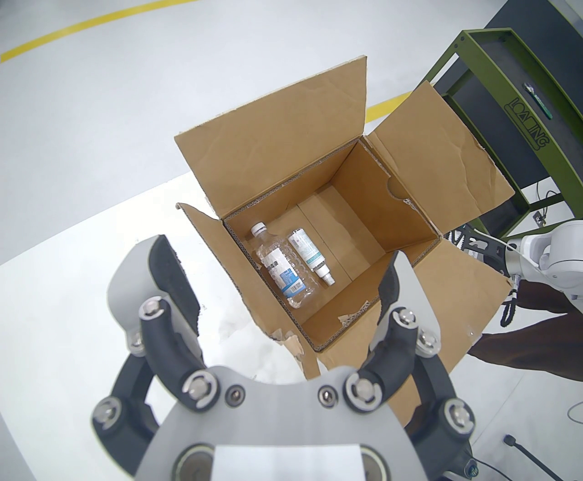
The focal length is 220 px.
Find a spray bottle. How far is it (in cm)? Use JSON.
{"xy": [309, 255], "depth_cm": 45.8}
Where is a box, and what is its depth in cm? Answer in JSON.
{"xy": [273, 136], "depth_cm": 29.3}
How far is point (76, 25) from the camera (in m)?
1.21
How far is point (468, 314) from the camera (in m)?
0.29
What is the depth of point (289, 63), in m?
1.45
